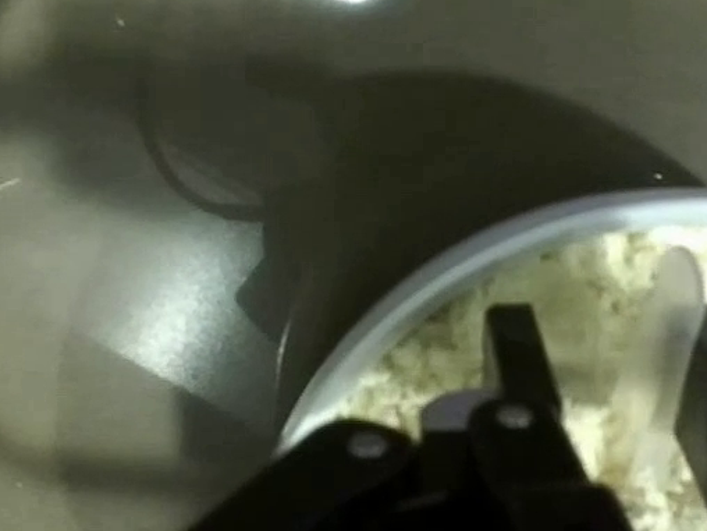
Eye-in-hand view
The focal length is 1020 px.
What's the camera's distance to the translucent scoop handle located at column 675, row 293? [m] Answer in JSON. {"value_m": 0.179}
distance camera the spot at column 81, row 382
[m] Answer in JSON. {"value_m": 0.244}
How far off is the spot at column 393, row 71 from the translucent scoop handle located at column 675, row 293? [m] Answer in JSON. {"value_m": 0.086}
